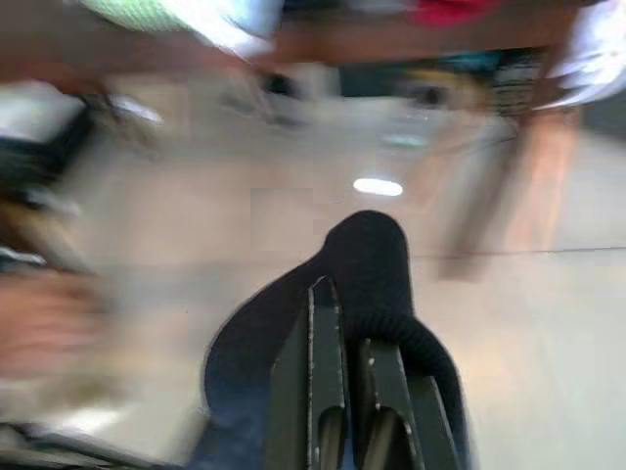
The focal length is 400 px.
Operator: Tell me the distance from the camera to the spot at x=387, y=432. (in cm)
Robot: It's roughly 6.5 cm from the lens.
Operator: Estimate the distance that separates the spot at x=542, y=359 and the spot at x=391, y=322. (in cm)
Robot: roughly 95.4 cm
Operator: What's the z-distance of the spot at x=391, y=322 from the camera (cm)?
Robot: Around 7.9 cm.
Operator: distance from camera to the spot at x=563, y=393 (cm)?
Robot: 82.5 cm from the camera.
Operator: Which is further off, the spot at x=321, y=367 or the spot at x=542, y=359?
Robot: That's the spot at x=542, y=359.
